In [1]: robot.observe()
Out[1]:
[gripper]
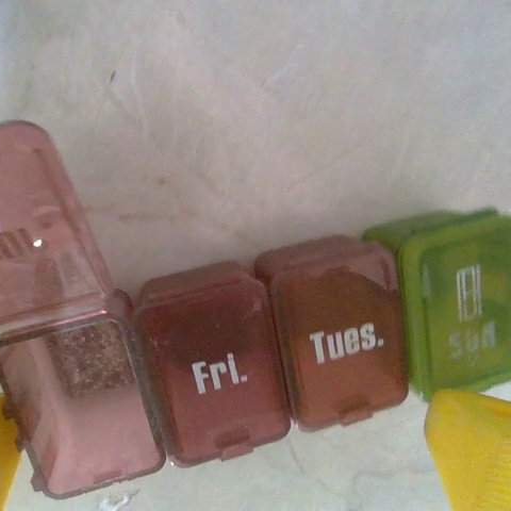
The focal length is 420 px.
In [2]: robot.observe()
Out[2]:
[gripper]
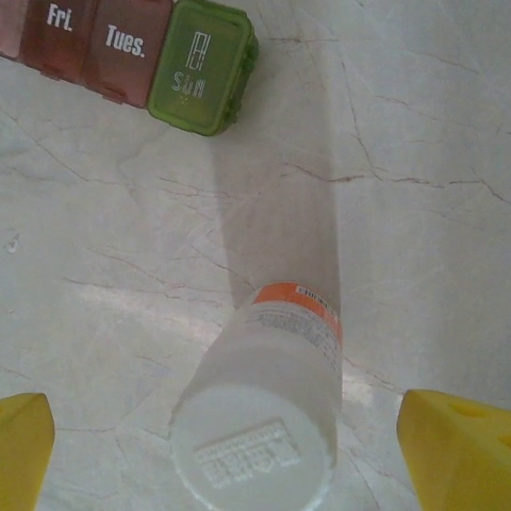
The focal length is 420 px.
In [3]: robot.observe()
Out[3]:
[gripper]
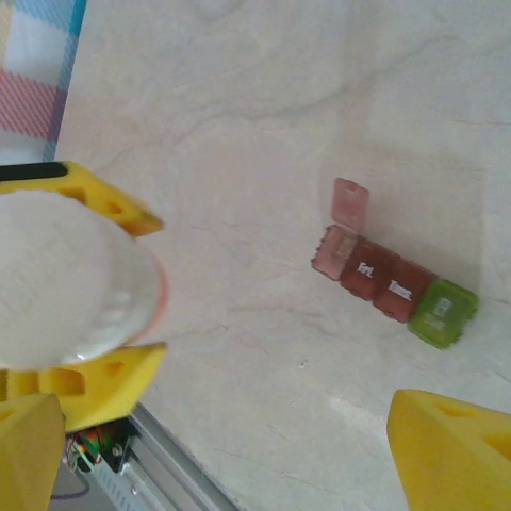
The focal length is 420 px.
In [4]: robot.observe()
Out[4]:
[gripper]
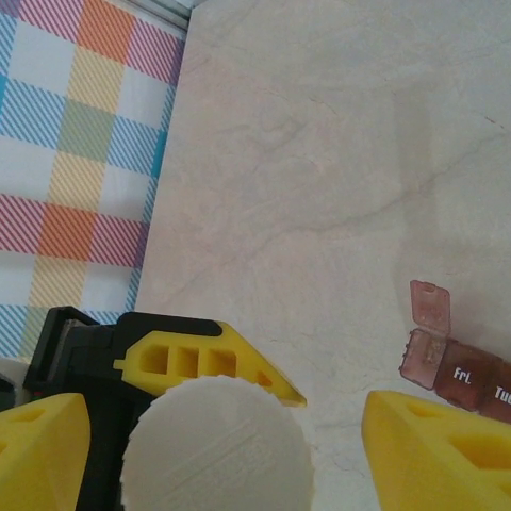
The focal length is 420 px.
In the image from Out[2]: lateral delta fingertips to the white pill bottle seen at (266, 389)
1.0 centimetres to the right
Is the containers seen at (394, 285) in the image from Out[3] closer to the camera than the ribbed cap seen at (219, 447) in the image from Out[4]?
no
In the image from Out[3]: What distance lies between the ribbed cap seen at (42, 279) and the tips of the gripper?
5.0 centimetres
